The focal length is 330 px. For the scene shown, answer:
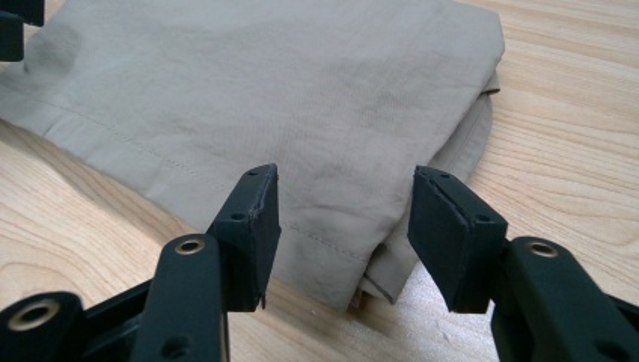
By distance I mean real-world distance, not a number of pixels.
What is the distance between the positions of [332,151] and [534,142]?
116 millimetres

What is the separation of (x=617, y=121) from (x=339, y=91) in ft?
0.51

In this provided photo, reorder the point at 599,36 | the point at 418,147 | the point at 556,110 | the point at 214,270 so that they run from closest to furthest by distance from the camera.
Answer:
the point at 214,270, the point at 418,147, the point at 556,110, the point at 599,36

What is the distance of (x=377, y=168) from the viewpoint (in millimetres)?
123

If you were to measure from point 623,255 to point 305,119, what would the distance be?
0.450 ft

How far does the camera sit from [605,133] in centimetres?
16.8

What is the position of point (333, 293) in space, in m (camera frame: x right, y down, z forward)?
(0.005, 0.037, 0.109)

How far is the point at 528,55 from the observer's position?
0.694 feet

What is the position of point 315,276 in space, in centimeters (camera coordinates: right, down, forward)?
(-0.1, 3.3, 11.1)

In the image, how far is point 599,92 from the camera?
186 mm

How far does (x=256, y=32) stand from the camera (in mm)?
156

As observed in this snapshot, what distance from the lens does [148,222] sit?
0.15m

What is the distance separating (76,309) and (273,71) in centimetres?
11.7

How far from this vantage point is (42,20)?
0.688ft

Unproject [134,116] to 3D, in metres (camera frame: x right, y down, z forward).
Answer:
(-0.085, -0.029, 0.151)

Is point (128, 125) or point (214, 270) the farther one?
point (128, 125)

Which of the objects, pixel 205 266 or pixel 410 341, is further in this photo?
pixel 410 341

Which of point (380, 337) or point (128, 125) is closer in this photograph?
point (380, 337)

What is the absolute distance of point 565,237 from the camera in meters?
0.14

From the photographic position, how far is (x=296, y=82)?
142 mm

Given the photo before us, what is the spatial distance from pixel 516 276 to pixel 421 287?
0.229ft

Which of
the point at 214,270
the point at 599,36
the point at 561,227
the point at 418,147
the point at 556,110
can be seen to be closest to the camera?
the point at 214,270

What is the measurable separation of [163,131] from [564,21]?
0.900ft
